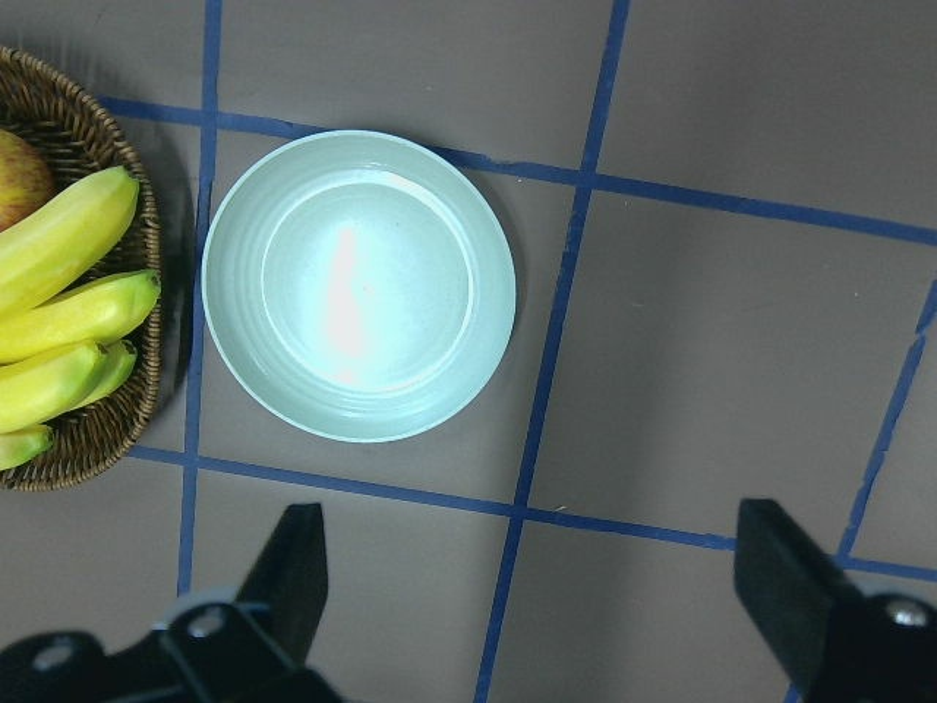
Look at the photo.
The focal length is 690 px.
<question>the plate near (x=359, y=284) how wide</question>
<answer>20 cm</answer>
